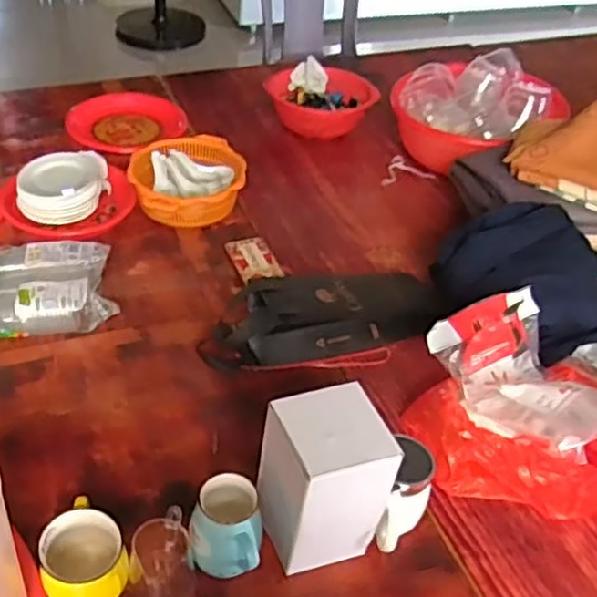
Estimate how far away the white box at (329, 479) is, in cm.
77.7
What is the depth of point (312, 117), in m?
1.503
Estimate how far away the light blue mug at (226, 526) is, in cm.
77.4
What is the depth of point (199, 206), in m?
1.286
